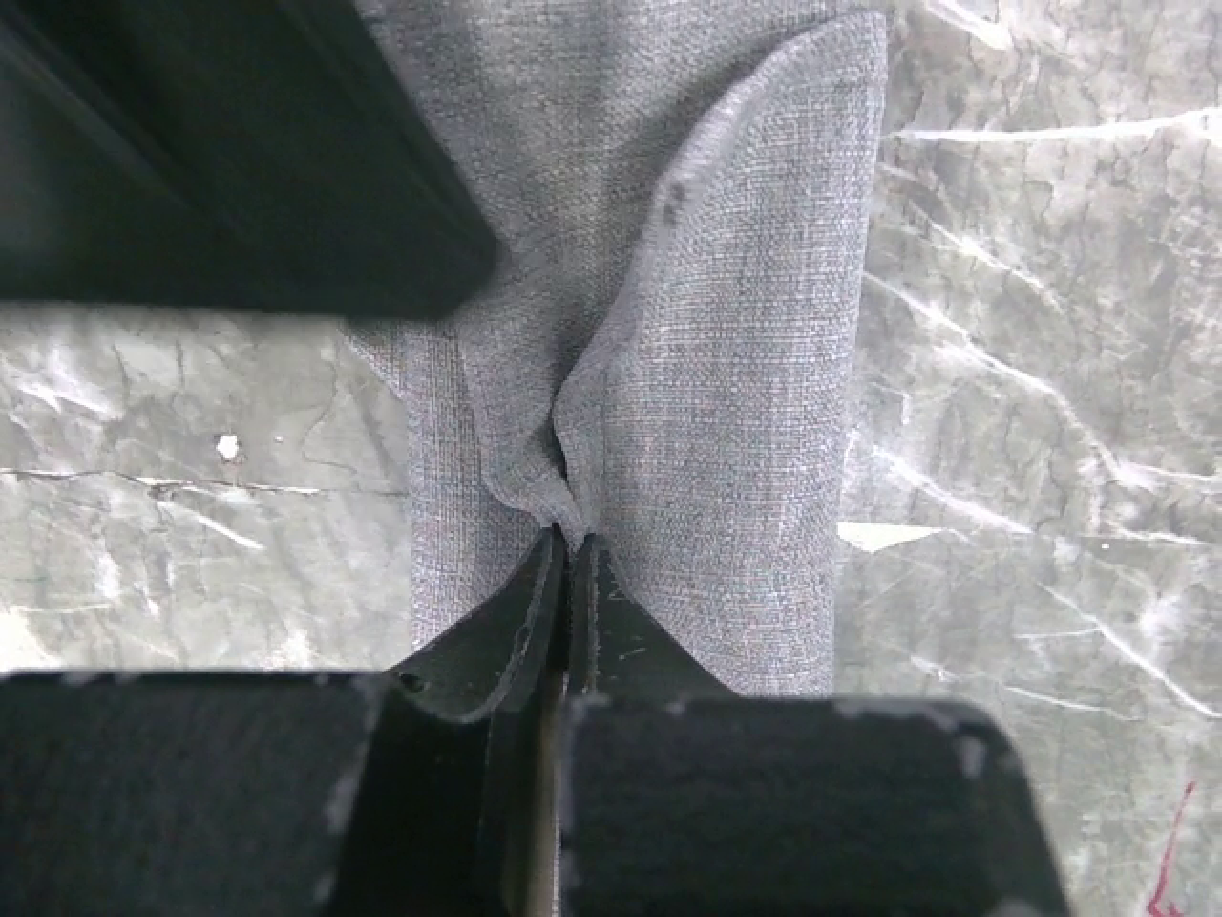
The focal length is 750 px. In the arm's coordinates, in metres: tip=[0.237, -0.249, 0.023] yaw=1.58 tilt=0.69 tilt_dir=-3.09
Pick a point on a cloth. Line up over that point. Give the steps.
Cloth: at (663, 157)
Going straight down, the gripper lands at: (583, 534)
Offset right in the image: about 0.015 m
Offset up in the image: about 0.076 m
Image right, in the arm's axes = (cos(yaw), sin(yaw)) = (cos(1.58), sin(1.58)) = (-0.009, 1.000)
Image up, in the arm's axes = (-sin(yaw), cos(yaw)) = (-1.000, -0.009)
Move = offset right * image right + offset up * image up = 0.015 * (-0.009, 1.000) + 0.076 * (-1.000, -0.009) = (-0.076, 0.014) m
New position = tip + move = (0.237, -0.249) + (-0.076, 0.014) = (0.161, -0.235) m
Distance to move = sqrt((-0.076)^2 + 0.014^2) = 0.077 m
Lined up to begin with (within 0.02 m)? 0.077 >= 0.02, so no
